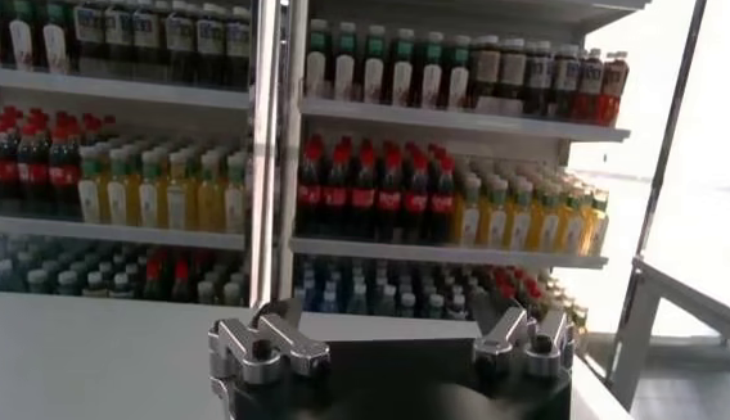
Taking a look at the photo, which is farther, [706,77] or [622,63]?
[706,77]

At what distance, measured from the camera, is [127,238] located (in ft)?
3.580

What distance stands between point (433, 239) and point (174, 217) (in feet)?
2.253

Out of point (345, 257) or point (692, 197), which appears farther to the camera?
point (692, 197)

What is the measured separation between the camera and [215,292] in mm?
1156

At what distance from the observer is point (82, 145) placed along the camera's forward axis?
107.4 cm

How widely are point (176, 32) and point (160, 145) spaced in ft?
1.009

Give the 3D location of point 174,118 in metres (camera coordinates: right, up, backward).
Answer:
(-0.603, 0.288, -1.353)

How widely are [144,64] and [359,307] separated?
2.691 feet

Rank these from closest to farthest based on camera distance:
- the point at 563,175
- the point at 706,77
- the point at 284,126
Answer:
the point at 284,126 < the point at 563,175 < the point at 706,77

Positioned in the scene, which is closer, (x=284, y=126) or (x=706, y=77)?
(x=284, y=126)

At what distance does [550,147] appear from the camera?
1470mm

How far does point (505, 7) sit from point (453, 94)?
309mm

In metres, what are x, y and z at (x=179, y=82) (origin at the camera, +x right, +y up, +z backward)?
(-0.463, 0.317, -1.068)

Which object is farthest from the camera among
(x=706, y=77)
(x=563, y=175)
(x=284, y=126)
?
(x=706, y=77)

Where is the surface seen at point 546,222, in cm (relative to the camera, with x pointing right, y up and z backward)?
(49.7, -3.5, -114.3)

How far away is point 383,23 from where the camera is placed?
4.204 ft

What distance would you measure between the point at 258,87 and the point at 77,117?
777mm

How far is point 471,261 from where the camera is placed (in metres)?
1.143

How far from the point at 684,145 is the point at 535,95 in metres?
1.148

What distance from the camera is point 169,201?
1093mm

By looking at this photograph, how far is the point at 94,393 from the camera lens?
0.411 m

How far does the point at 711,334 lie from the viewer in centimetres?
202.9
